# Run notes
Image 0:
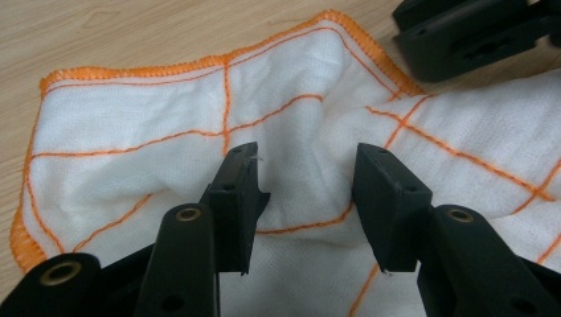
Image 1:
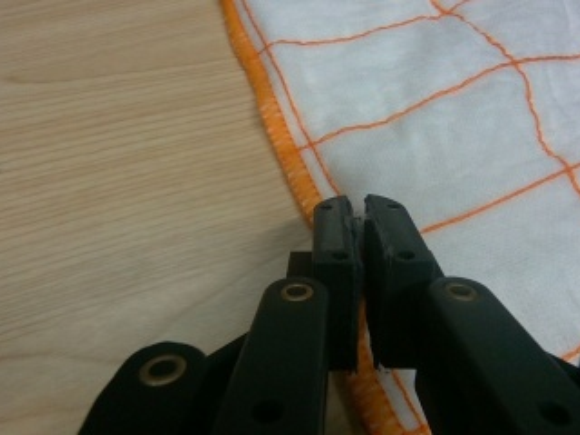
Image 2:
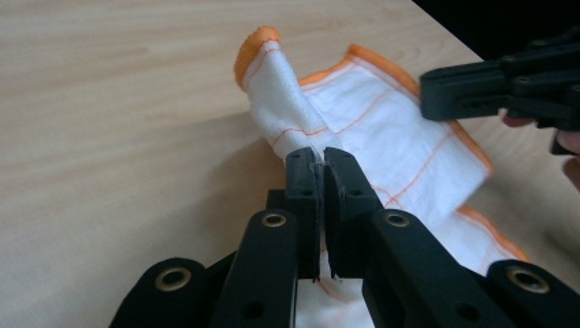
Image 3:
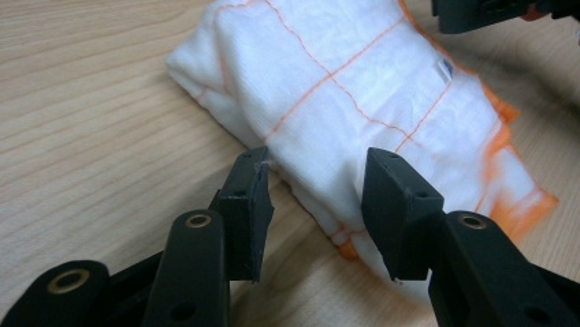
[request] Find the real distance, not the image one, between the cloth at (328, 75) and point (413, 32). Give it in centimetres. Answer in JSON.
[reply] {"result_cm": 8.0}
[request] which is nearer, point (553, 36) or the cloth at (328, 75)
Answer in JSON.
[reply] {"result": "cloth at (328, 75)"}
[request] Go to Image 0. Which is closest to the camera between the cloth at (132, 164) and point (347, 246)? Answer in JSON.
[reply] {"result": "point (347, 246)"}
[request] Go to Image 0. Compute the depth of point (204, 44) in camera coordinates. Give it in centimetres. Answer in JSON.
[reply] {"result_cm": 15.4}
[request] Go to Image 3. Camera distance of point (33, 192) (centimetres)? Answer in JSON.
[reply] {"result_cm": 9.3}
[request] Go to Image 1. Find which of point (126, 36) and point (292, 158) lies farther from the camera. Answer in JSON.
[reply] {"result": "point (126, 36)"}
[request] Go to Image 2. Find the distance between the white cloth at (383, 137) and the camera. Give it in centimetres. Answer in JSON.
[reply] {"result_cm": 14.0}
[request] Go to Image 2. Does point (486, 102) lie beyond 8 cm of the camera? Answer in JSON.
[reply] {"result": true}
